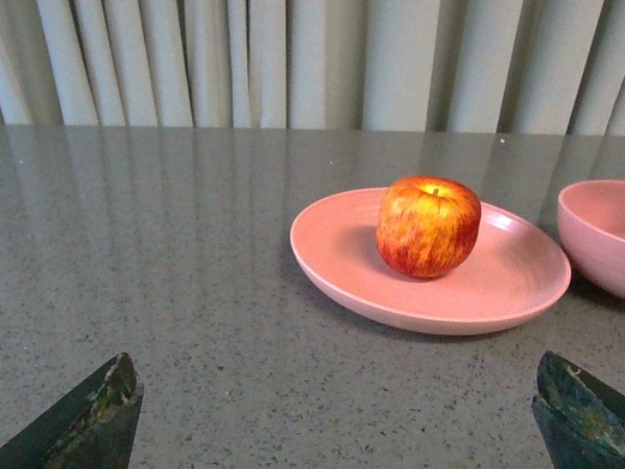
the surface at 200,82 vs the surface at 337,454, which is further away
the surface at 200,82
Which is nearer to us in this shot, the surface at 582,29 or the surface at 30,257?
the surface at 30,257
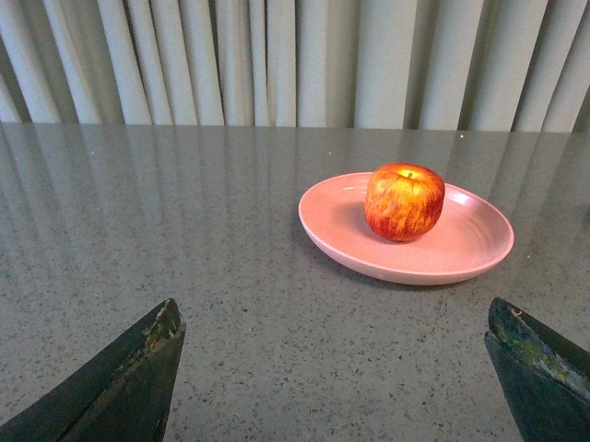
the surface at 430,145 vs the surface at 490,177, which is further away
the surface at 430,145
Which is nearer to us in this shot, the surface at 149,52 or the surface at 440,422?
the surface at 440,422
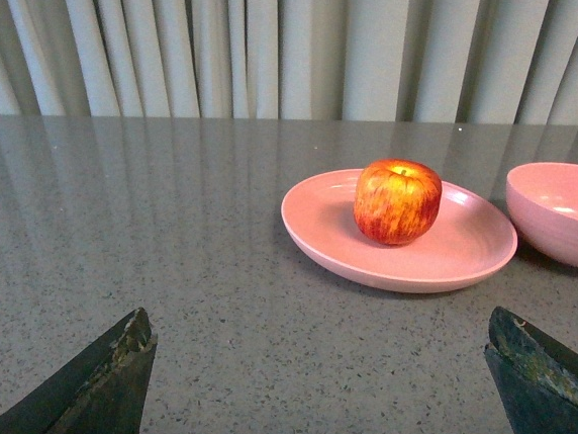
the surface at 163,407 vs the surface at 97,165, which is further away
the surface at 97,165
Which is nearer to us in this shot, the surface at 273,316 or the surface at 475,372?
the surface at 475,372
